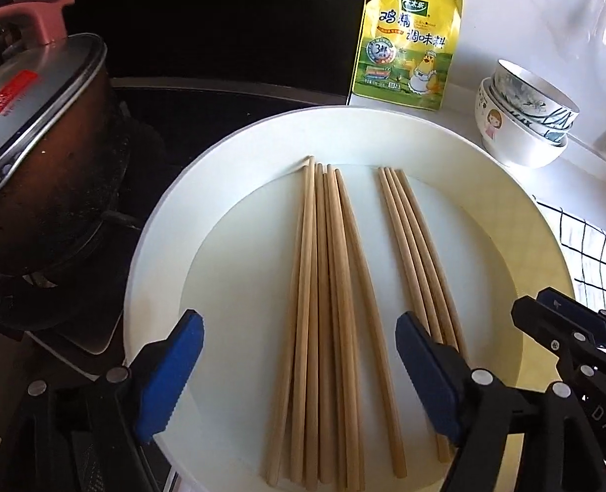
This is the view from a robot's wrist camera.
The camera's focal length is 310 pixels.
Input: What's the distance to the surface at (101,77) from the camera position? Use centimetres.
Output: Its depth is about 13.7 centimetres.
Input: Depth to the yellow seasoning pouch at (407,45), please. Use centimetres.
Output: The camera is 30.2 centimetres from the yellow seasoning pouch at (407,45).
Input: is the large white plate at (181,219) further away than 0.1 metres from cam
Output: Yes.
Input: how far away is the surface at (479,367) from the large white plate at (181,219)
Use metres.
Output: I'd say 0.227 metres.
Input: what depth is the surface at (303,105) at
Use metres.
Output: Around 0.341 metres.
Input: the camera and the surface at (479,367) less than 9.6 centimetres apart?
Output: No.
